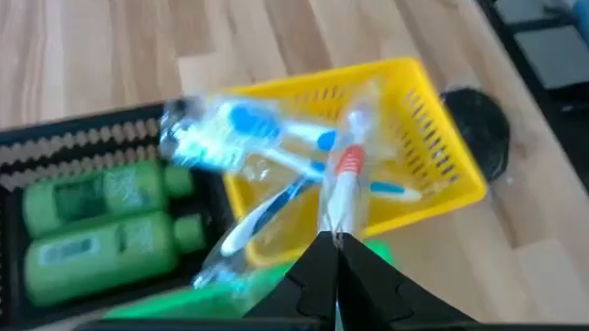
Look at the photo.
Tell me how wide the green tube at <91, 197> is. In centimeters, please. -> 3.2 centimeters
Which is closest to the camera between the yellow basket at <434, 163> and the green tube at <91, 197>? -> the green tube
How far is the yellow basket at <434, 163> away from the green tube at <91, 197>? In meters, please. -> 0.229 meters
